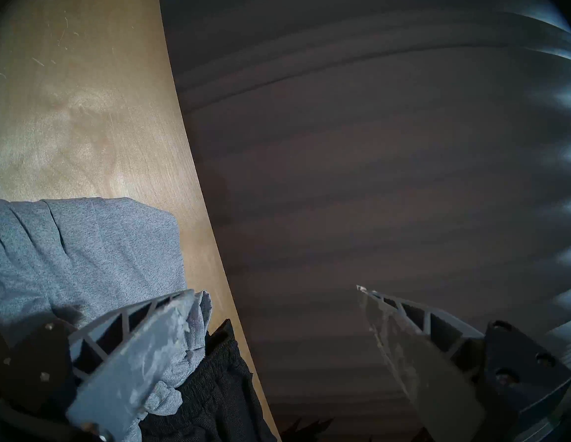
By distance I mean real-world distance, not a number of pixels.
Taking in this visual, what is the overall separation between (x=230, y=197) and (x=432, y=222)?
0.764 meters

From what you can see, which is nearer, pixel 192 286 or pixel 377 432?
pixel 192 286

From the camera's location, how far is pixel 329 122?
0.821 meters

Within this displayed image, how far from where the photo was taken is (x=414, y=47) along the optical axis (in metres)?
0.710

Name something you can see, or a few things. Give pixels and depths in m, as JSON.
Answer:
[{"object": "grey shorts", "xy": [82, 251], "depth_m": 0.173}]

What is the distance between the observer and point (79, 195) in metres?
0.201

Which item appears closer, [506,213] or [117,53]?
[117,53]

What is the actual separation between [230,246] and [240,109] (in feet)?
1.766

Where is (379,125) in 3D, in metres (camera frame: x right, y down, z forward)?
(0.318, -0.324, 0.796)

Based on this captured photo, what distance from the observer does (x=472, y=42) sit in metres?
0.661

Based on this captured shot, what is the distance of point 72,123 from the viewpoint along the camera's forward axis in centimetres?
19.6

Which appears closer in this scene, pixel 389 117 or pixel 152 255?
pixel 152 255

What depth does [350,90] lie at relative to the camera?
0.784 m

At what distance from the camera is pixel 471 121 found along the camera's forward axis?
2.412 ft

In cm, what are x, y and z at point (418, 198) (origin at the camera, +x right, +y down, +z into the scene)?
(46.9, -8.2, 82.7)

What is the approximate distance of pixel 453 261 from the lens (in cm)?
84.2

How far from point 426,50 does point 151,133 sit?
889 millimetres

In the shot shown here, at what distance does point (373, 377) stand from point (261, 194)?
3.179 feet
